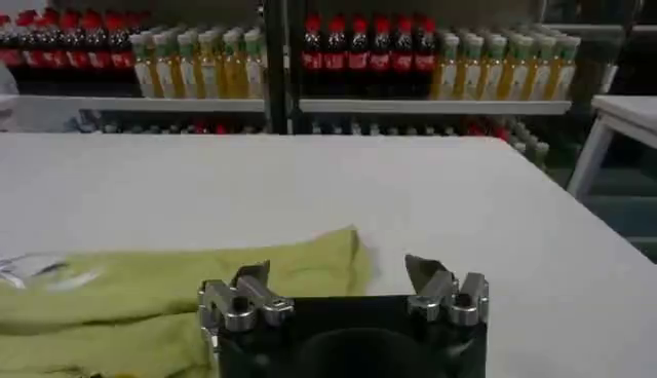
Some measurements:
From where the picture was taken, the shirt at (x=154, y=298) is about 30.7 cm away.
From where the picture was taken, the spot at (x=538, y=91) is about 109.3 cm away.
From where the picture was taken, the spot at (x=33, y=206) is about 43.5 cm away.
From where the picture was taken, the spot at (x=269, y=117) is about 105.8 cm away.
From where the picture was taken, the spot at (x=298, y=91) is about 110.2 cm away.
From where the picture was taken, the spot at (x=339, y=176) is about 52.1 cm away.
Measured from the camera, the spot at (x=25, y=61) is 109.7 cm away.
Taking depth into account, the spot at (x=298, y=91) and the shirt at (x=154, y=298) are 90.5 cm apart.
